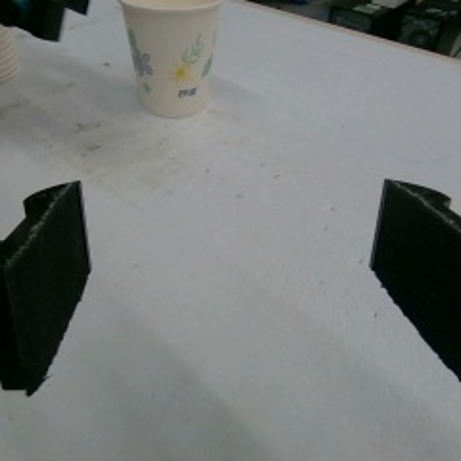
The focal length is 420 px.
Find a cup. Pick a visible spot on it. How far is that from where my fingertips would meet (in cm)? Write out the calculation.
Where the fingertips would meet: at (230, 254), depth ≈ 11.2 cm
Cup: at (171, 58), depth ≈ 28.7 cm
Forward = object depth - fingertip depth = 28.7 - 11.2 = 17.5 cm
Right of the fingertips ≈ -2.6 cm
Down from the fingertips ≈ -12.5 cm
Distance = sqrt(forward^2 + right^2 + down^2) = sqrt(17.5^2 + (-2.6)^2 + (-12.5)^2) = 21.7 cm
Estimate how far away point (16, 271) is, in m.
0.07
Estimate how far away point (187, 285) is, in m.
0.21
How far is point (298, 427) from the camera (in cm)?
15.7
